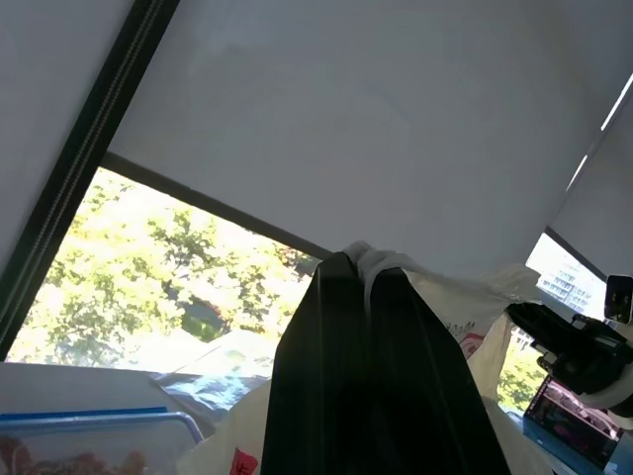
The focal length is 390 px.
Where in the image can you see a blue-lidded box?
[93,439]

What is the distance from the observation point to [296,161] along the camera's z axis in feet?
2.564

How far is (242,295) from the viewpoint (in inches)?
33.98

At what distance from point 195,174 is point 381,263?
67.5 cm

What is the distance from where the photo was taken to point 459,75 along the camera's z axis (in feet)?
2.907

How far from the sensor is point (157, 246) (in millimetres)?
745

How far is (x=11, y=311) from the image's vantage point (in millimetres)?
577

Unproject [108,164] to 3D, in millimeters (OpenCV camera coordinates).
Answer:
(-325, -117, 605)

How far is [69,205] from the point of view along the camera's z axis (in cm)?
57.6

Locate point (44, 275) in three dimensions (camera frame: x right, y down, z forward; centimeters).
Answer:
(-42.1, 5.7, 59.5)

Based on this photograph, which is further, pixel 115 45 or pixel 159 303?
pixel 159 303

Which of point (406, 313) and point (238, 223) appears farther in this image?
point (238, 223)

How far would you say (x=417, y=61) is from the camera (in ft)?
2.730

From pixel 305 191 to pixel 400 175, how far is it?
0.790 feet

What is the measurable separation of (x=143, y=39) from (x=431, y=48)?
58.9 cm

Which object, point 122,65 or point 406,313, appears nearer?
point 406,313

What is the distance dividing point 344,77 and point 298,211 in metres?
0.284

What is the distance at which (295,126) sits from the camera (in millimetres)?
755
